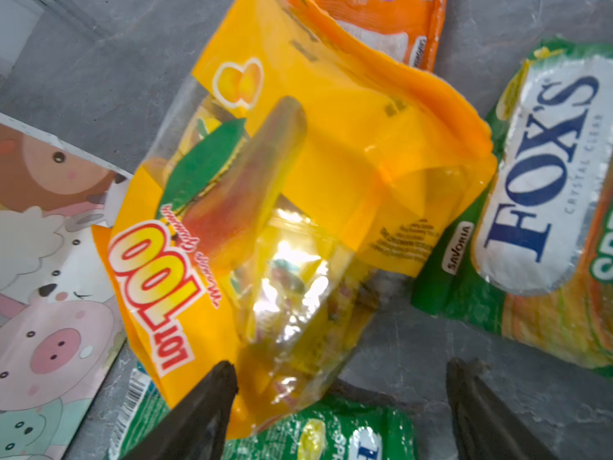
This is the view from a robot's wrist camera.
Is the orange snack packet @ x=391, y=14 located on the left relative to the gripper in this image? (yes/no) no
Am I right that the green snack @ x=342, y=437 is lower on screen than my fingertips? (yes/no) yes
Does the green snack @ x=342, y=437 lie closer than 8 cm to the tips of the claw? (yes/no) yes
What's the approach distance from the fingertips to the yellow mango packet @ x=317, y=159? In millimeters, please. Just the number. 27
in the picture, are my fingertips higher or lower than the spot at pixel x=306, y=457 higher
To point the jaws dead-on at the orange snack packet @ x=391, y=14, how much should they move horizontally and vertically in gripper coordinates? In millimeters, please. right by 35, up by 115
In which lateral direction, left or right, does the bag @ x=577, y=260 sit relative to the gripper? right
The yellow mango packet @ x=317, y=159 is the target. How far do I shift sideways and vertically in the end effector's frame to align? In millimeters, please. left by 5, up by 63
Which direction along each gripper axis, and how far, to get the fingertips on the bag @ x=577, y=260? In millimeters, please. right by 82, up by 34, forward by 15
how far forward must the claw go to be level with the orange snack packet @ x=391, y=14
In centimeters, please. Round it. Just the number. 14
